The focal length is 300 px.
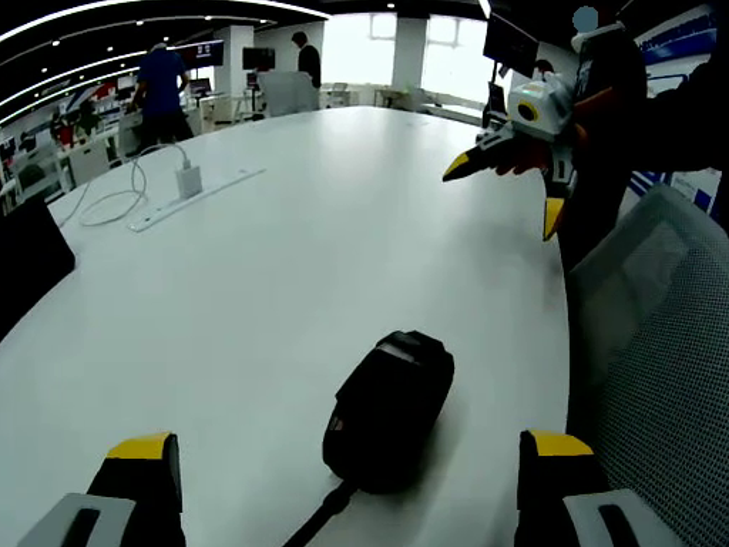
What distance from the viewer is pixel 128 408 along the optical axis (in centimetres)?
16.5

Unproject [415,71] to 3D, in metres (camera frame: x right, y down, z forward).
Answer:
(0.903, -3.636, 4.546)

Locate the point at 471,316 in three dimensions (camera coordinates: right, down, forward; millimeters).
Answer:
(104, 41, 279)

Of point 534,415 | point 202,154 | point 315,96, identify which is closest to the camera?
point 534,415

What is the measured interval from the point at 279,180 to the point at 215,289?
31.8cm

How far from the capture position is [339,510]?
136mm

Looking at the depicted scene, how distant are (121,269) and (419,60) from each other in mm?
5719

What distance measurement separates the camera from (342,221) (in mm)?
412

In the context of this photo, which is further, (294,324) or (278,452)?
(294,324)

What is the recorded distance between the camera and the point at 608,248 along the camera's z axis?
0.995 ft

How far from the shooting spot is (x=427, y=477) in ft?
0.515

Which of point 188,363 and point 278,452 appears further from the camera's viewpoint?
point 188,363

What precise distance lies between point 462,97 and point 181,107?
431.4cm

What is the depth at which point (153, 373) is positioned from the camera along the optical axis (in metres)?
0.194

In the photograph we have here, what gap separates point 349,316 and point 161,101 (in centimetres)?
300.7

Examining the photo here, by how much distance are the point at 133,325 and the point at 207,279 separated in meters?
0.095

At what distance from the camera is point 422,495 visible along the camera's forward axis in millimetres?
147

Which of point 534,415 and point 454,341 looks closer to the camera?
point 534,415

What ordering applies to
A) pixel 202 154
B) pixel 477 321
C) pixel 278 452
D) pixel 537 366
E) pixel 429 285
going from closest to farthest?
pixel 278 452 < pixel 537 366 < pixel 477 321 < pixel 429 285 < pixel 202 154

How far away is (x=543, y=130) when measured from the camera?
0.280 metres

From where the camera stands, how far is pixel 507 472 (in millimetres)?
157

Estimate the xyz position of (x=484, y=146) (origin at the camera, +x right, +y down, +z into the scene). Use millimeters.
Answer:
(155, -167, 348)

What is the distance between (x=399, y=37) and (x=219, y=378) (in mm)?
6065
